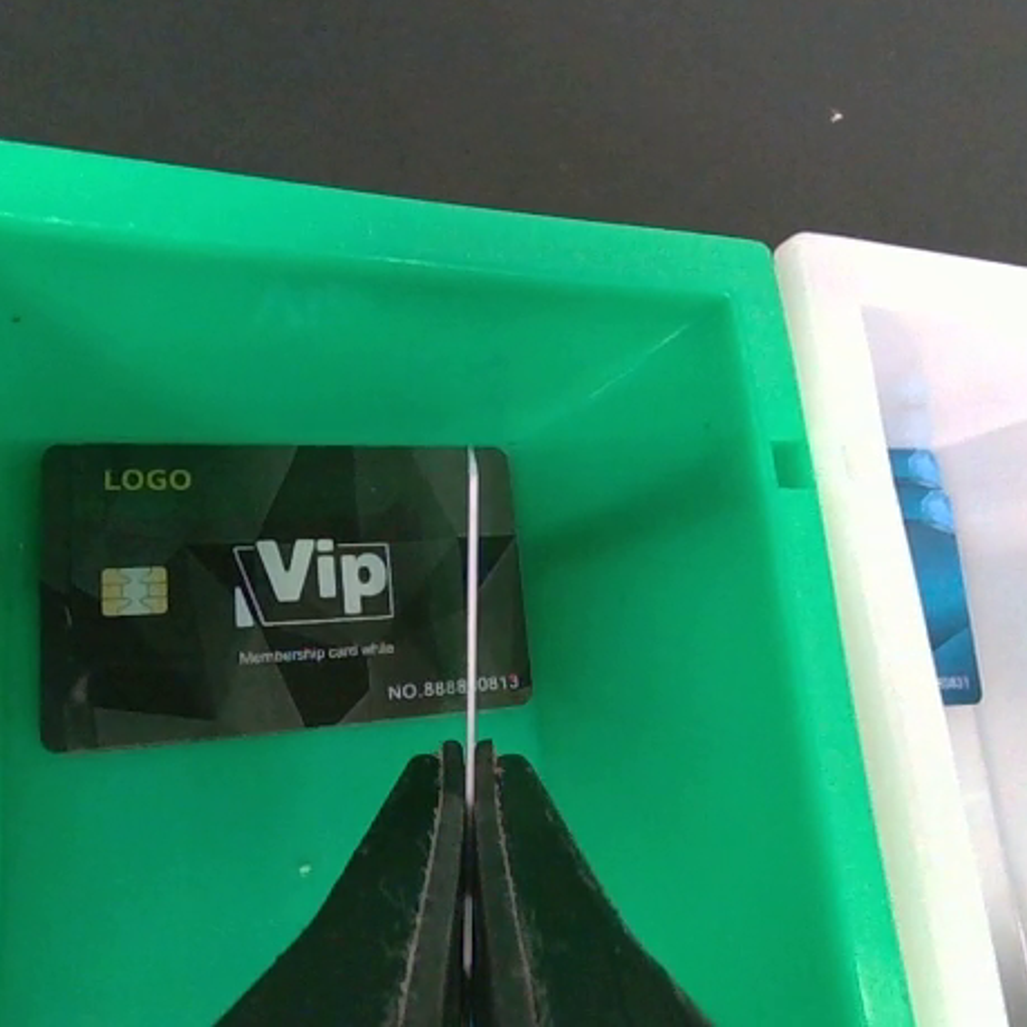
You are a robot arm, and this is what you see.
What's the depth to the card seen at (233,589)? 16.1 centimeters
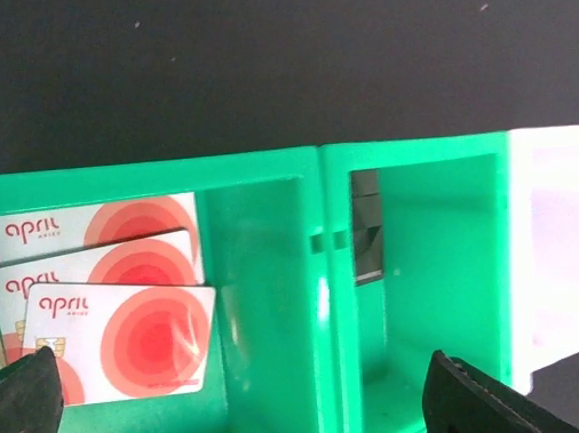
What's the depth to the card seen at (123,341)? 20.2 centimeters
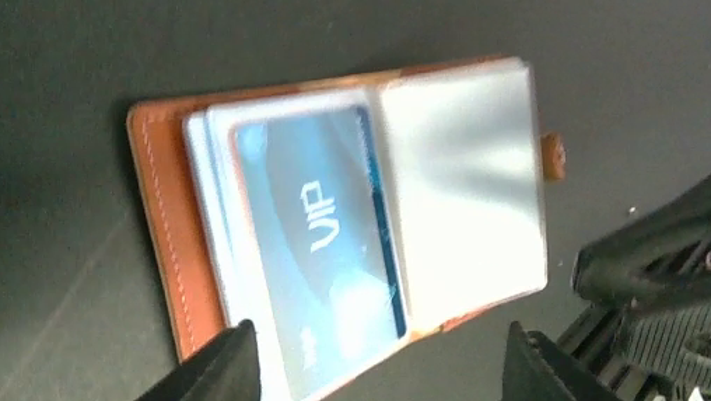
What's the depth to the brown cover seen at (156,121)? 14.5 centimeters
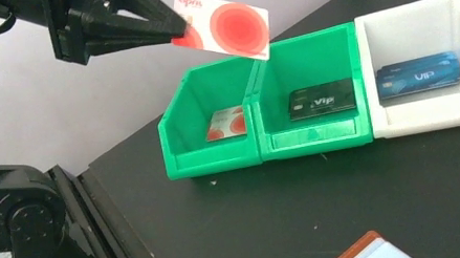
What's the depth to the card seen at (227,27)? 35.2 centimeters
